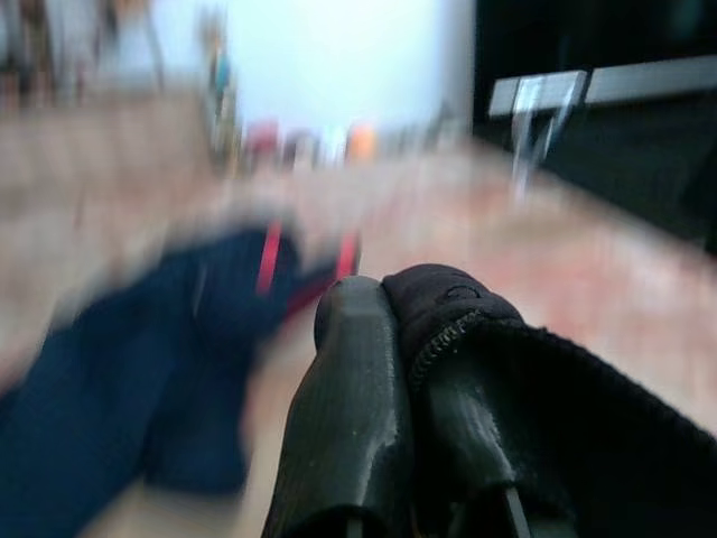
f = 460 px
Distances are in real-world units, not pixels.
point-to-point distance the spot at pixel (x=686, y=368)–the spot at pixel (x=122, y=371): 12.9 inches
camera depth of the spot at pixel (x=476, y=295): 3.0 inches
the spot at pixel (x=663, y=443)/the spot at pixel (x=686, y=368) closer to camera: the spot at pixel (x=663, y=443)
